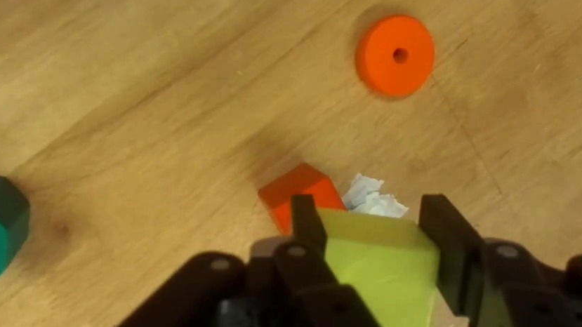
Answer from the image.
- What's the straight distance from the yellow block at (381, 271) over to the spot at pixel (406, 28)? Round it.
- 13 centimeters
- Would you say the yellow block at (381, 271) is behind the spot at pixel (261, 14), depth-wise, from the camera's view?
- nope
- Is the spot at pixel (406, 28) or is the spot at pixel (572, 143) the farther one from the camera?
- The spot at pixel (572, 143), I'd say.
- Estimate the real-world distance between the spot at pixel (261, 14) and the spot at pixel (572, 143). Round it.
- About 19 centimeters apart.
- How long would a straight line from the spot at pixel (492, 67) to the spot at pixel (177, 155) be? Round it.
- Approximately 16 centimeters.
